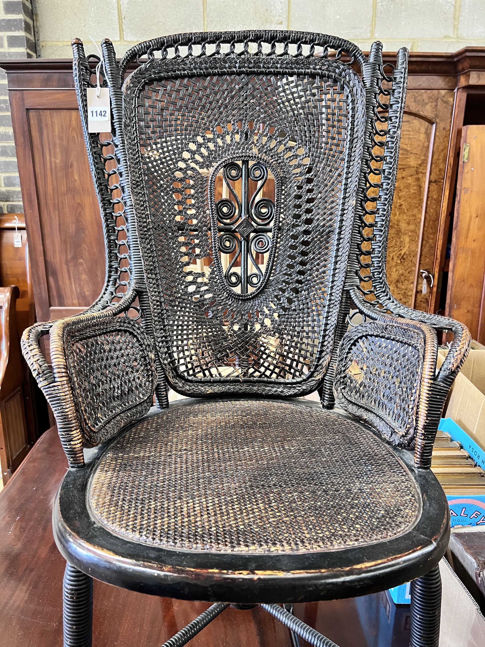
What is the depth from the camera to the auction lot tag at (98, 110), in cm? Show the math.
Opposite edges: (96, 88), (98, 132)
Real span parallel to the image plane ≈ 8.9 cm
Span in pixels = √((98 - 96)² + (132 - 88)²) = 44 px
Focal length ≈ 440 px
Distance from the camera = focal length × real span / span in pixels = 440 × 8.9 / 44 = 89.0 cm
